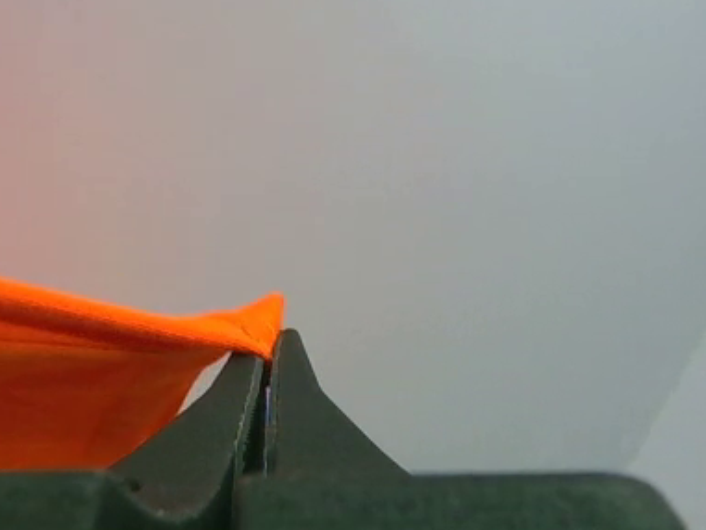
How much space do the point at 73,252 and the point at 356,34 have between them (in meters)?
0.155

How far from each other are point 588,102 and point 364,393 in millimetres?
187

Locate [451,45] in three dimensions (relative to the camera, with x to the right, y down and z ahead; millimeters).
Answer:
(43, -98, 328)

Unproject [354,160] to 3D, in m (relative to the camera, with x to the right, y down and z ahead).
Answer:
(0.000, -0.048, 0.337)

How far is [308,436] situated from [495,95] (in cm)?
28.3

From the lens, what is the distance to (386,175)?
0.345 m

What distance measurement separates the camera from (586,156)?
37.7cm

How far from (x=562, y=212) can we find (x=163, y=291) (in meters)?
0.207

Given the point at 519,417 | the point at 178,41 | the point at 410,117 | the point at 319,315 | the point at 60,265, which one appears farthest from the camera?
the point at 519,417

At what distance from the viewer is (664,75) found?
371mm

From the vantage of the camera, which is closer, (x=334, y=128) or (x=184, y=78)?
(x=184, y=78)

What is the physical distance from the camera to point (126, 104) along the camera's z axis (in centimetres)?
29.3

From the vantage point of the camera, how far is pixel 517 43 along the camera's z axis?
1.108ft

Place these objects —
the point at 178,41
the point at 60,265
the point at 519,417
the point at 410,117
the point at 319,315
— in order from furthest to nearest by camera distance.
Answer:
the point at 519,417 → the point at 319,315 → the point at 410,117 → the point at 60,265 → the point at 178,41

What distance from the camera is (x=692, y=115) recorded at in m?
0.387

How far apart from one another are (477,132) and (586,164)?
0.221 feet

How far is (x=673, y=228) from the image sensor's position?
0.419 m

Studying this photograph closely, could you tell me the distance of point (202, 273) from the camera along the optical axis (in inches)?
13.22

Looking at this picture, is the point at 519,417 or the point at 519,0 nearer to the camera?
the point at 519,0

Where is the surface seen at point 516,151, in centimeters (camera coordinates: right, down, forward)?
(7.9, -5.6, 36.3)

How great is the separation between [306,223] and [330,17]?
9.3 centimetres

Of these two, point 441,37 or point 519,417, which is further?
point 519,417

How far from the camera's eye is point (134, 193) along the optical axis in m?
0.309
